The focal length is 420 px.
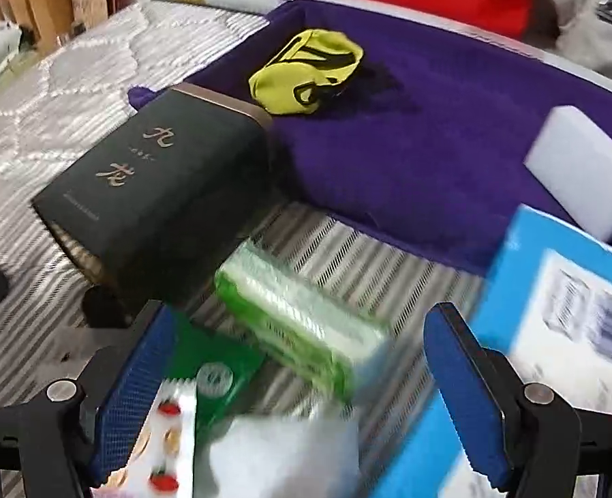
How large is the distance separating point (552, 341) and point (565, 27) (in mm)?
382

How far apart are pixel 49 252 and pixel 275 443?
0.627ft

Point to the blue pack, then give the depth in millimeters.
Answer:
(551, 348), 134 millimeters

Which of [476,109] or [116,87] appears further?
[116,87]

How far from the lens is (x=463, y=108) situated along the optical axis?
1.003ft

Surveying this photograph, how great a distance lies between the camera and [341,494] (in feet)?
0.417

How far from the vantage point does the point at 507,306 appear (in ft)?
0.483

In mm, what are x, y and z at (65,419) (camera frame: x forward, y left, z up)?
(67, 46, -34)

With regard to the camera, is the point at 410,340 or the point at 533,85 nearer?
the point at 410,340

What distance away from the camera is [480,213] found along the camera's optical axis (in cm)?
20.3

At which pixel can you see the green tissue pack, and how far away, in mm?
(306, 314), 156 mm

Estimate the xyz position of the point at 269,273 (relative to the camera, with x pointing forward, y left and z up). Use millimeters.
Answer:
(167, 14, -10)

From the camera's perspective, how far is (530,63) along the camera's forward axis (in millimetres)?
298

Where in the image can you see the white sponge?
[589, 171]

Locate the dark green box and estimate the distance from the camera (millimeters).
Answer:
(156, 198), 179 millimeters

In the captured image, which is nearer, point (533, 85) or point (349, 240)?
point (349, 240)

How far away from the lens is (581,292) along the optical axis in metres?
0.147

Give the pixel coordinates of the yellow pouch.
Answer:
(306, 69)

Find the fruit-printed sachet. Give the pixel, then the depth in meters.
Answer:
(156, 458), 0.144 meters

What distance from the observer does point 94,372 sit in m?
0.080

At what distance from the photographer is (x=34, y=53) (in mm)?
873

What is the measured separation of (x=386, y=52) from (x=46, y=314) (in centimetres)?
33.9

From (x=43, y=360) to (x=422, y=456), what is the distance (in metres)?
0.197
